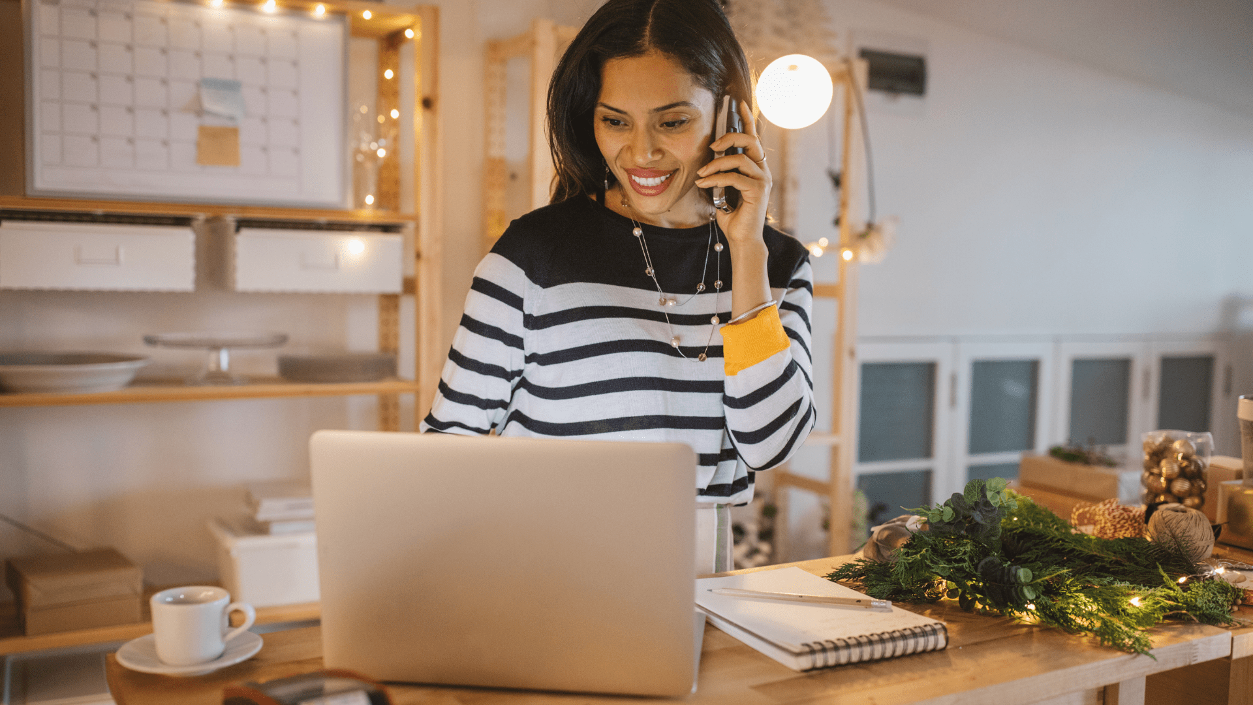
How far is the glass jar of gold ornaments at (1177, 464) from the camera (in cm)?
156.9
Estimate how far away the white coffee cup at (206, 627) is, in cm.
91.0
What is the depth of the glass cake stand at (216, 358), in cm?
225.8
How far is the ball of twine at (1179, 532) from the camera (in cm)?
120.2
